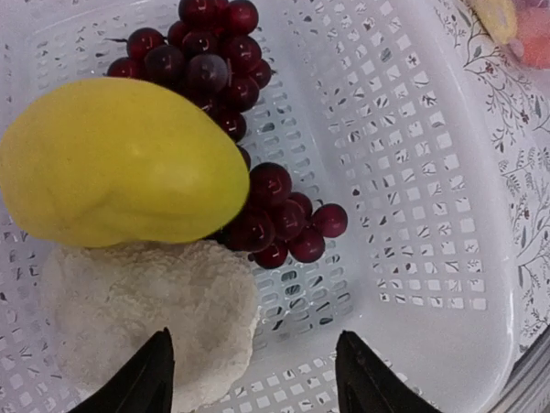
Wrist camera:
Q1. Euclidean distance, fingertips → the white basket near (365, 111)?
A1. 13.7 cm

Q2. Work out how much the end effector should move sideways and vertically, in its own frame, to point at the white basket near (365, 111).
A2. 6.3 cm right, 5.5 cm up

